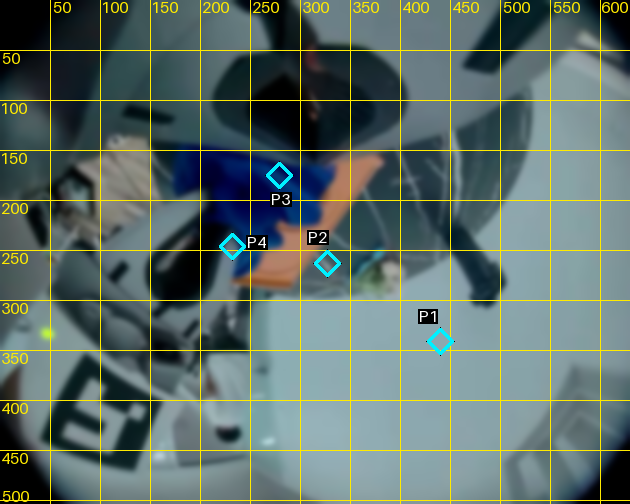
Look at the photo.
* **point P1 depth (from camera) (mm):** 744
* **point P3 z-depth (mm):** 97
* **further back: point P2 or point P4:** point P2
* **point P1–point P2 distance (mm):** 959
